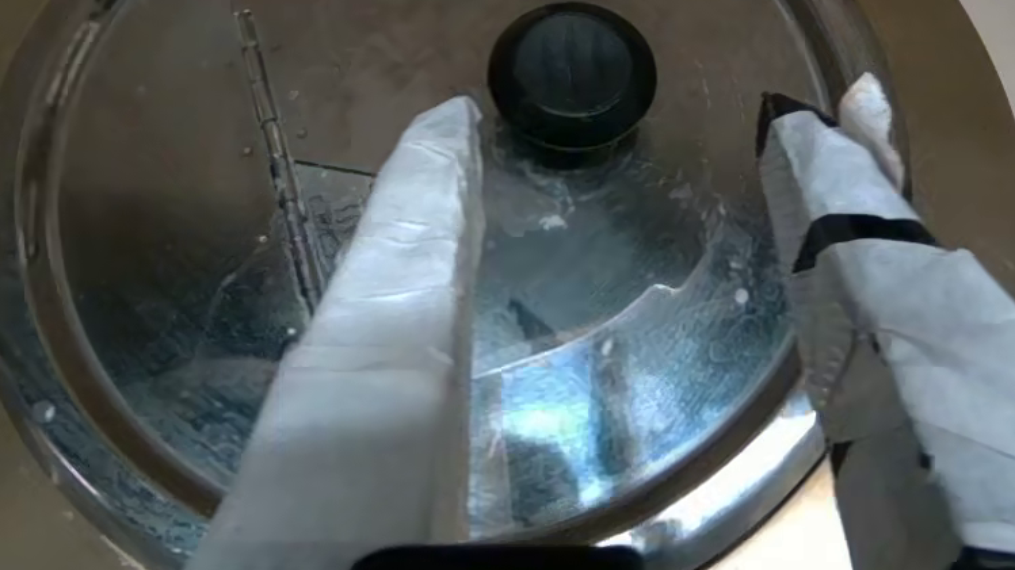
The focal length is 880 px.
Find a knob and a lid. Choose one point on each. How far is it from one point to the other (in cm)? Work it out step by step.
Knob: pixel (571, 75), depth ≈ 22.6 cm
Lid: pixel (152, 215), depth ≈ 22.7 cm
Offset in the image plane ≈ 11.5 cm
Depth offset = 22.7 - 22.6 = 0.1 cm
Distance = √(offset in the image plane² + depth offset²) = √(11.5² + 0.1²) = 11.5 cm
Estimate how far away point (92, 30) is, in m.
0.252
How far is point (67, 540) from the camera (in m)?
0.182
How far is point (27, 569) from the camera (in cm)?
17.9
